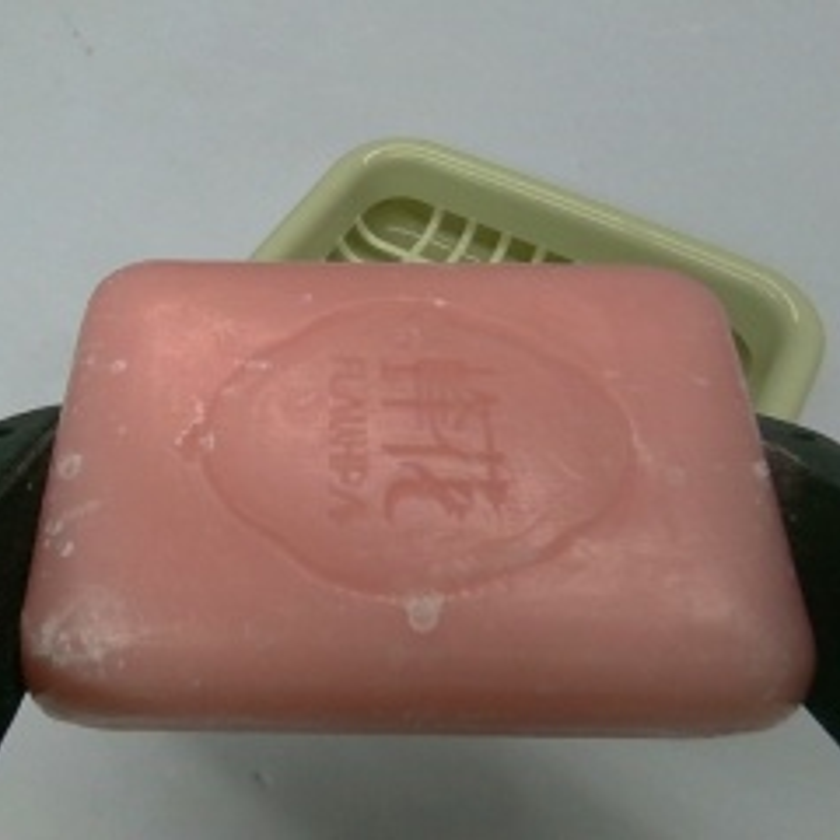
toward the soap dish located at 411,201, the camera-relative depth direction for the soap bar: farther
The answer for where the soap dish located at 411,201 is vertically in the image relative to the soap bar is up.
